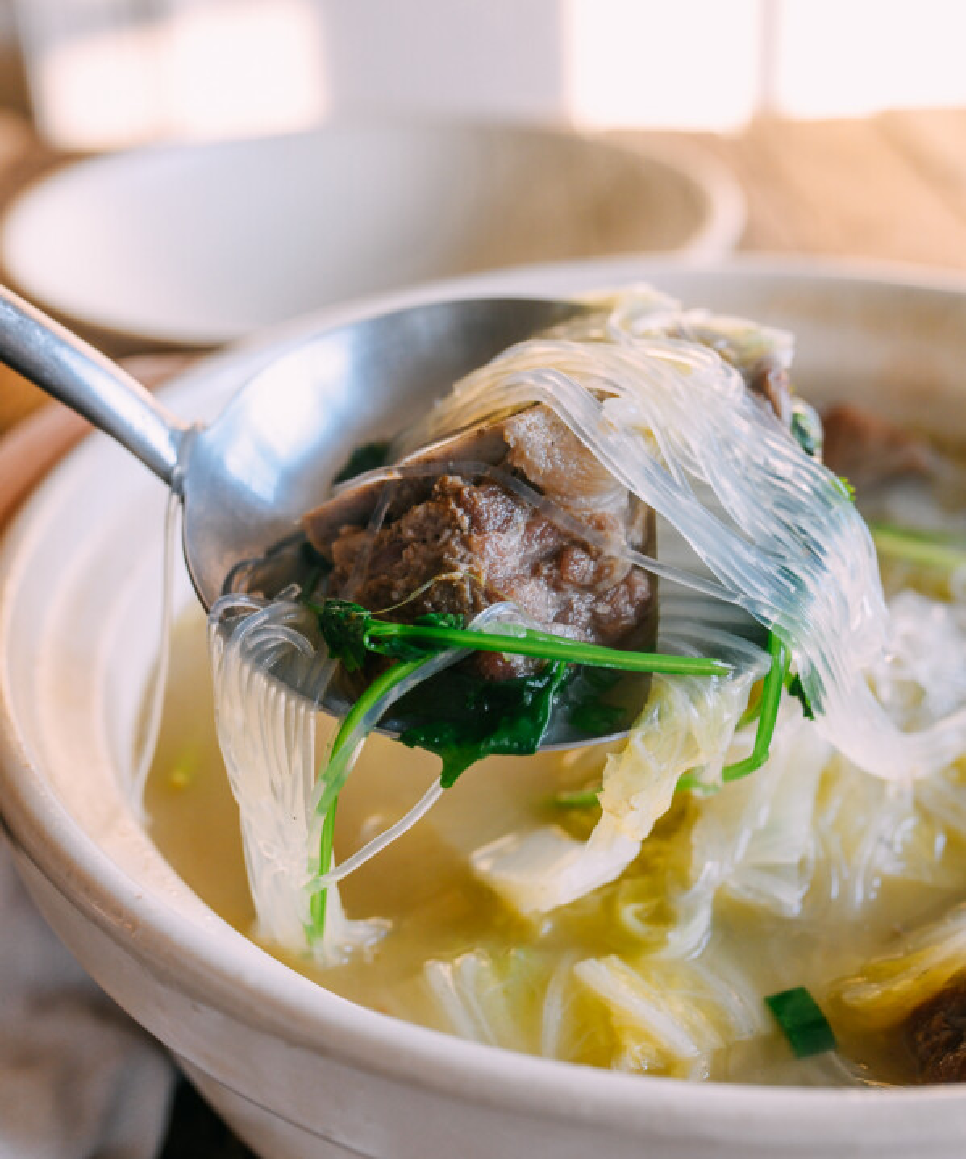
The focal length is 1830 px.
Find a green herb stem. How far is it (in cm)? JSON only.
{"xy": [552, 648], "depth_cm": 24.8}
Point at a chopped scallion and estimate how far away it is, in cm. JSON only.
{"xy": [802, 1022], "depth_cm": 26.7}
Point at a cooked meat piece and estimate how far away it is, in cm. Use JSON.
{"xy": [500, 542], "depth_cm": 25.9}
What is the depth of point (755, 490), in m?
0.27
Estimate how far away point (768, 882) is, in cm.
29.2
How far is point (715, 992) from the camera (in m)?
0.27
